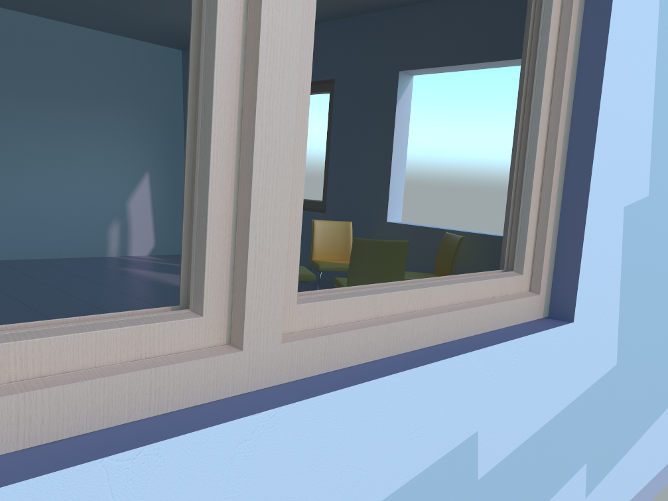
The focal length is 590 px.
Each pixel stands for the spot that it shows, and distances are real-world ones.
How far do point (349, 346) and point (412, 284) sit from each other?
24cm

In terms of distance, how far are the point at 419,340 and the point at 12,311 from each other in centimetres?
369

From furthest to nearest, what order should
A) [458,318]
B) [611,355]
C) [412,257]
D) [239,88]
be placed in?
1. [412,257]
2. [611,355]
3. [458,318]
4. [239,88]

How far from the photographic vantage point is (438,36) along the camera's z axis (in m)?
4.65

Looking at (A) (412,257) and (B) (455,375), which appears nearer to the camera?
(B) (455,375)

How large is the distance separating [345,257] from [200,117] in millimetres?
4178

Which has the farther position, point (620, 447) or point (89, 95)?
point (89, 95)

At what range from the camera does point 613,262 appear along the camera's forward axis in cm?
161

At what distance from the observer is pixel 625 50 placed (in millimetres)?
1476

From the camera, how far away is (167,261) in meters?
6.66

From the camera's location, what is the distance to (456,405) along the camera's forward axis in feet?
3.66

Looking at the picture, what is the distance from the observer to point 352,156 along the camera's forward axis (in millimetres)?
5328

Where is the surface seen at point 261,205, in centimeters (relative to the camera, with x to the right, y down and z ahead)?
(-10, -6, 80)

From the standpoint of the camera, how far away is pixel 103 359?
0.70m

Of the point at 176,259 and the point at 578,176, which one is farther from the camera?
the point at 176,259

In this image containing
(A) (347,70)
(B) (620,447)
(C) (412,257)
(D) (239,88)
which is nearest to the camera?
(D) (239,88)

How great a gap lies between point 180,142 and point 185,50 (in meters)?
1.13

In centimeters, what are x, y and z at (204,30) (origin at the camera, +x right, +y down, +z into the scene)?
(-17, -28, 76)

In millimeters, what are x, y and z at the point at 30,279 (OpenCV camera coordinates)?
(-2630, 247, 5098)

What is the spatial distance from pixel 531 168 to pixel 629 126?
0.37 m

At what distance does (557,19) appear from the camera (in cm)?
139

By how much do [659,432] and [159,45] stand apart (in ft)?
21.9

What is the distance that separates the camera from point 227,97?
77 cm
